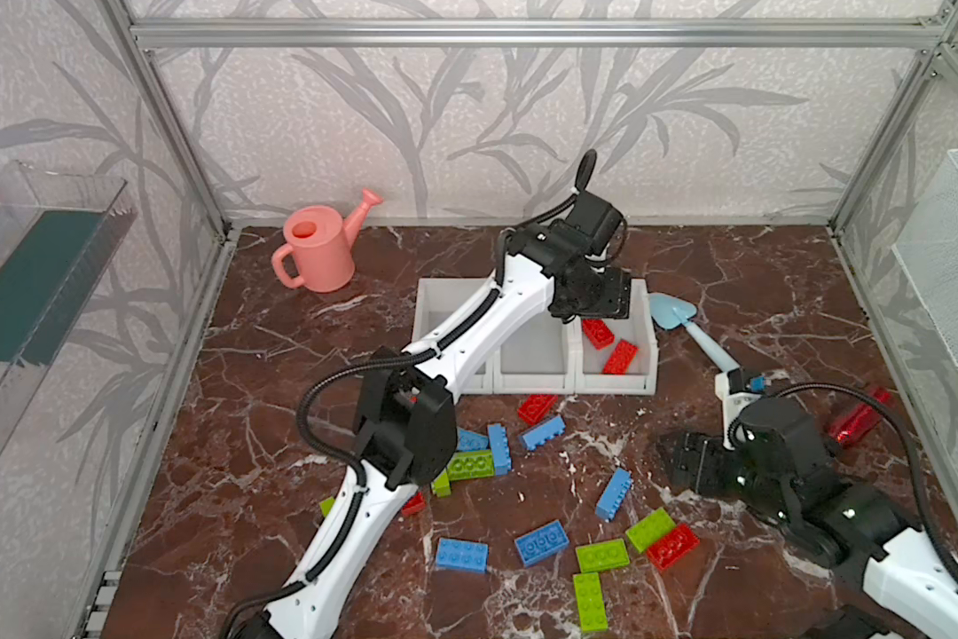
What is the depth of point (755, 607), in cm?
80.8
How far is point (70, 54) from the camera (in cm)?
86.2
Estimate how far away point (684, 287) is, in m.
1.139
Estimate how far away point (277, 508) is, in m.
0.892
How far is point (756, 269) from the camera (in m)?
1.166
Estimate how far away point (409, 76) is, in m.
1.037
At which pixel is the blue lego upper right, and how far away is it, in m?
(555, 427), 0.938 m
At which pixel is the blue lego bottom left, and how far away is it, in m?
(451, 554), 0.835 m
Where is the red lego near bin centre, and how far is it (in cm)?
(535, 409), 96.0 cm
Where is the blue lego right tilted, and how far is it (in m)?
(619, 484), 0.879 m
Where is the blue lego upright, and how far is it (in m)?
(497, 437), 0.935 m
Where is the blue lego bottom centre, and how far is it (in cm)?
(535, 546), 83.7 cm
